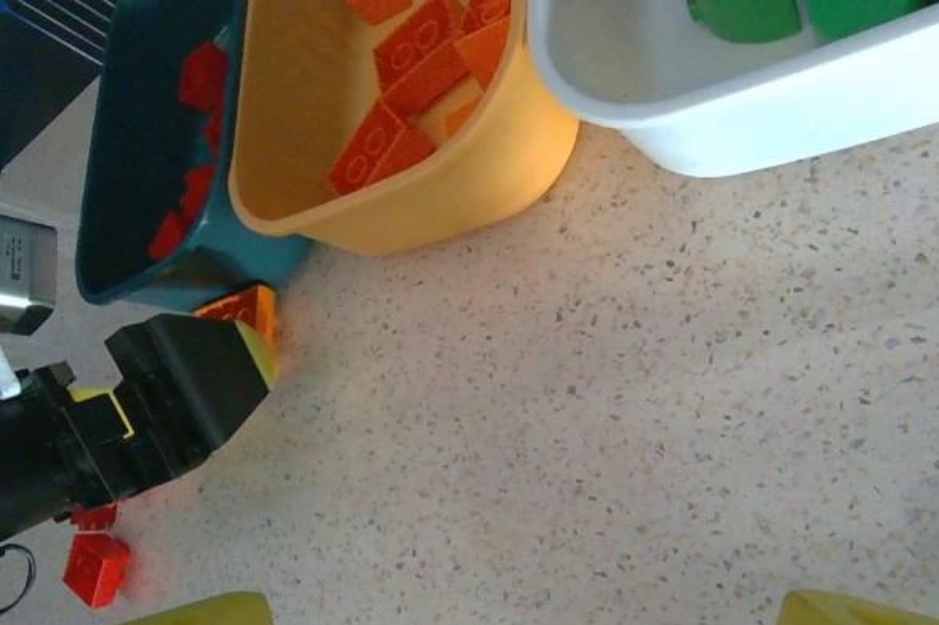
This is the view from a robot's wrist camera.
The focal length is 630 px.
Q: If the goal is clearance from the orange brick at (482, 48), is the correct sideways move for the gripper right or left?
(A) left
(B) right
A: B
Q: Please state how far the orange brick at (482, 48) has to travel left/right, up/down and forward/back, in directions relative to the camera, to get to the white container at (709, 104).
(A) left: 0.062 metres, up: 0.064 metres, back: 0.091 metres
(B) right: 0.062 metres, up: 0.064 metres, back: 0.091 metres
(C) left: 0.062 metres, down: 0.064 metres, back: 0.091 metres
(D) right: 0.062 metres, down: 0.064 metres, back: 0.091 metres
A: D
